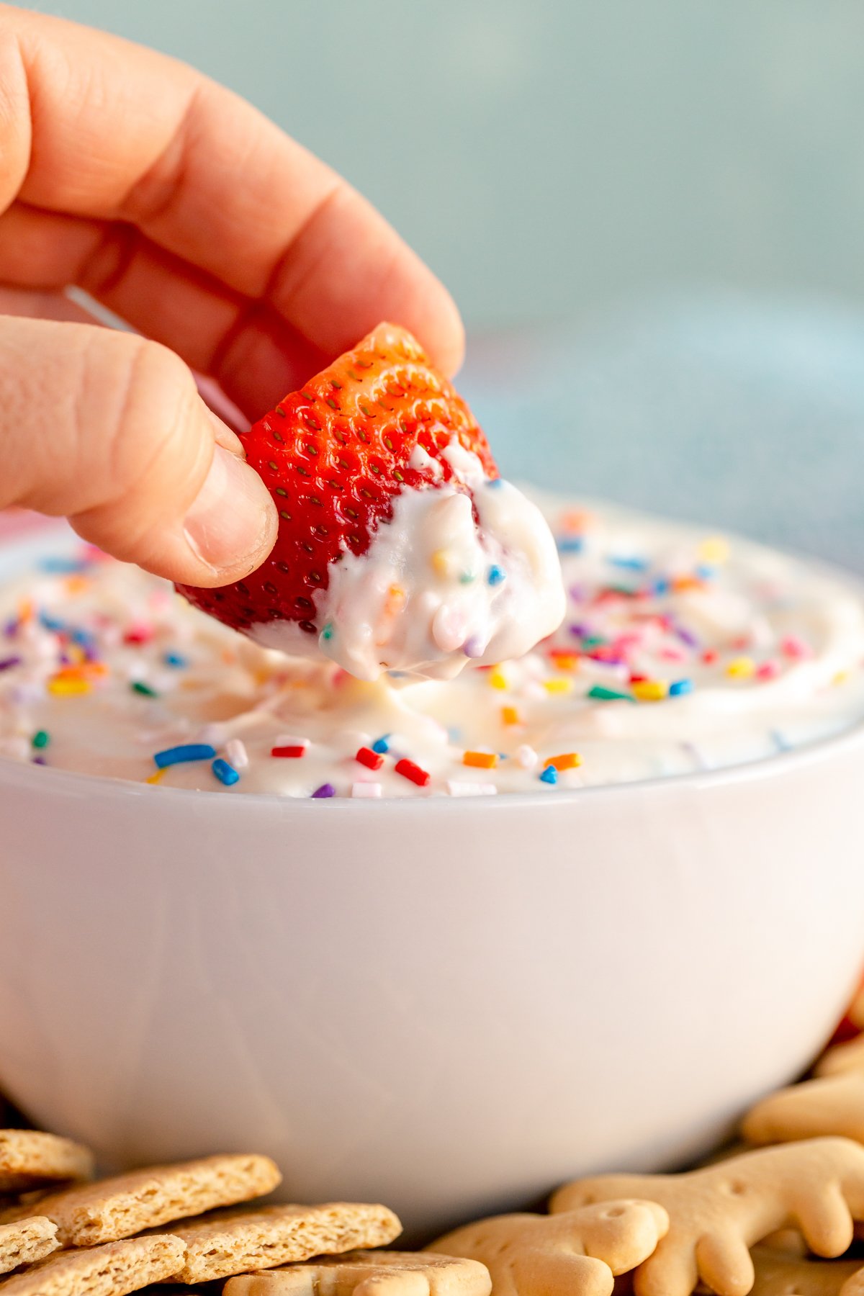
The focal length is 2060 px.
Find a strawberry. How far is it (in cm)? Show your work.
Position in the image: (343, 469)
Opposite edges: (230, 625), (426, 358)
Span in pixels = sqrt((426 - 230)^2 + (625 - 358)^2) = 331 px
Actual span ≈ 3.6 cm
Depth = focal length * actual span / span in pixels = 2060 * 3.6 / 331 = 22.4 cm
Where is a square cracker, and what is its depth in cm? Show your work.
Position in the image: (280, 1235)
Opposite edges: (186, 1251), (397, 1220)
Span in pixels = sqrt((397 - 186)^2 + (1251 - 1220)^2) = 213 px
Actual span ≈ 2.2 cm
Depth = focal length * actual span / span in pixels = 2060 * 2.2 / 213 = 21.3 cm
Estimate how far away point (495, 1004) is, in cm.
22.0
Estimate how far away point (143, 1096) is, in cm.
22.7
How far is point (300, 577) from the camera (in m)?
0.22
